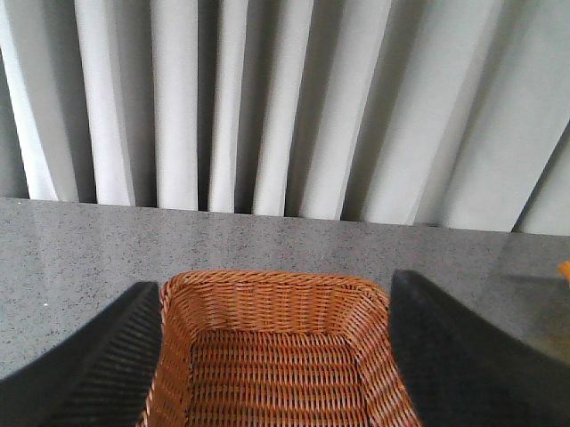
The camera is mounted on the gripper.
I need to know if the spot at pixel [295, 148] is closer than 38 centimetres to the camera.

no

I need to know if the spot at pixel [394, 59] is closer than 100 centimetres to the camera.

yes

I need to know if the spot at pixel [375, 231] is closer than 40 centimetres to the camera.

no

